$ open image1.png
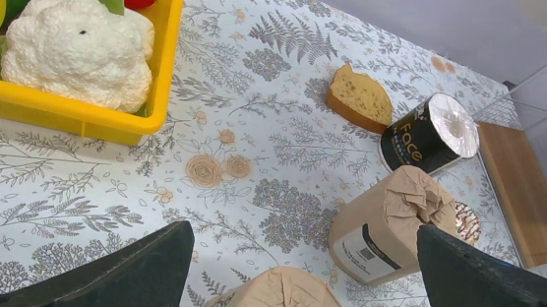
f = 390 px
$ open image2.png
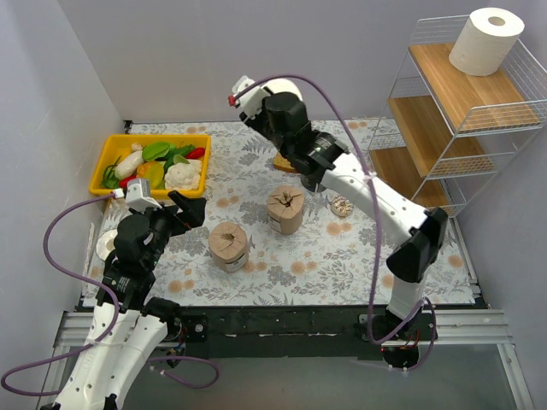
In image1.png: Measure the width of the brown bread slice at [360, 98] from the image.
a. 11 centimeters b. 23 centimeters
a. 11 centimeters
